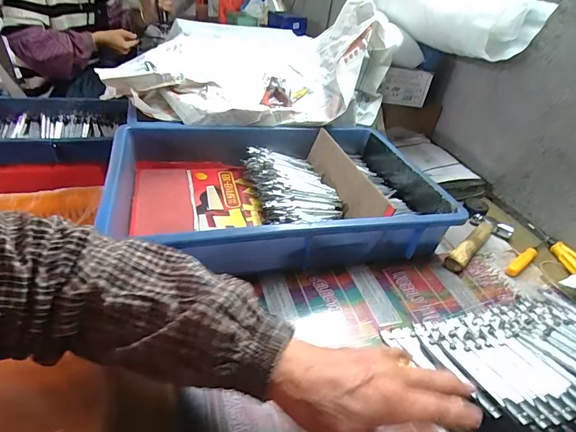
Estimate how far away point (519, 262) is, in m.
0.51
